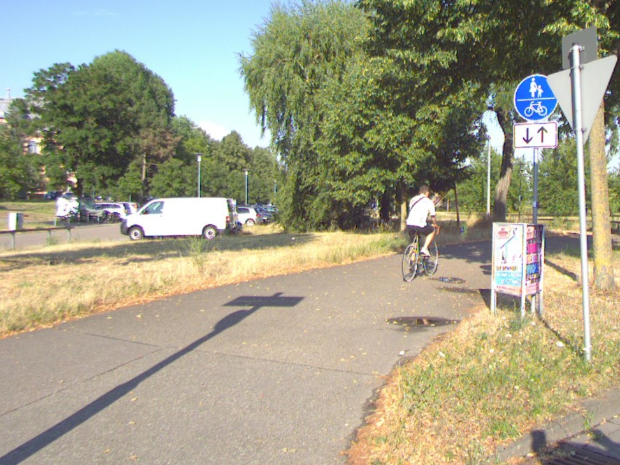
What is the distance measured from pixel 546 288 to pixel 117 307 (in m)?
6.59

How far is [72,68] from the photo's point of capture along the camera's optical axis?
235 ft

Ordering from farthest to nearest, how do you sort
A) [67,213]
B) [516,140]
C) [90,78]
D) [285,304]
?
[90,78]
[67,213]
[285,304]
[516,140]

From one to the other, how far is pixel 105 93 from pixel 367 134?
5969 centimetres

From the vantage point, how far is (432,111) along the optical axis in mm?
25546

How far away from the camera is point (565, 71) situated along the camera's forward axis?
582 centimetres

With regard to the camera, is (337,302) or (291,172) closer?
(337,302)

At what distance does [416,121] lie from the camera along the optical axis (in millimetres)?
22721

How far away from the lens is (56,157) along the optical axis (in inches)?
2748

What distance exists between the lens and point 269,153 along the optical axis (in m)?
27.6

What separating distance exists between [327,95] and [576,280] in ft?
48.0

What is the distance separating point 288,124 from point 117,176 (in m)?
51.2

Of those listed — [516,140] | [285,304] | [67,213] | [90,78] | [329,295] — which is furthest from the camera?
[90,78]

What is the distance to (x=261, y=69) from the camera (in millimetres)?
27561

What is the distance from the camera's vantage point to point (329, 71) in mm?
25887

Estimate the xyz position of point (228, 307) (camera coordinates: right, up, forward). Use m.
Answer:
(-1.08, -0.97, 8.80)

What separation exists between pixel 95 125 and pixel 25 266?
191 feet

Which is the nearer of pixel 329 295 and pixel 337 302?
pixel 337 302

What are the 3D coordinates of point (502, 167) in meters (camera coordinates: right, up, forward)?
(9.92, 3.18, 31.56)

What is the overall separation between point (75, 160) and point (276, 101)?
179 feet

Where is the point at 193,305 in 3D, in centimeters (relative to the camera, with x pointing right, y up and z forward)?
(-156, -95, 893)

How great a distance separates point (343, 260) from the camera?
15079mm

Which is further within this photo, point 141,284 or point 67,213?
point 67,213
